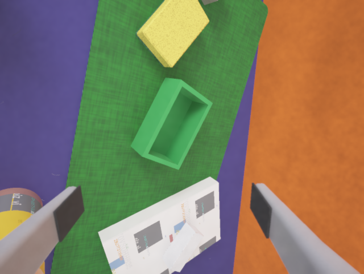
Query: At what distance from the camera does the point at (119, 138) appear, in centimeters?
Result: I'd say 32.2 cm.
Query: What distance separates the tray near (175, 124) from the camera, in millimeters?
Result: The depth is 368 mm.
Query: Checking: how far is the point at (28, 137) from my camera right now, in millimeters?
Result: 259 mm, roughly.
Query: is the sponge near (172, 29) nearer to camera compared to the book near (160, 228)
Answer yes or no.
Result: Yes
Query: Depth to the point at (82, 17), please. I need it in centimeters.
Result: It's roughly 25.4 cm from the lens.
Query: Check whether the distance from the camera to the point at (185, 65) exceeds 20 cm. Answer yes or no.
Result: Yes
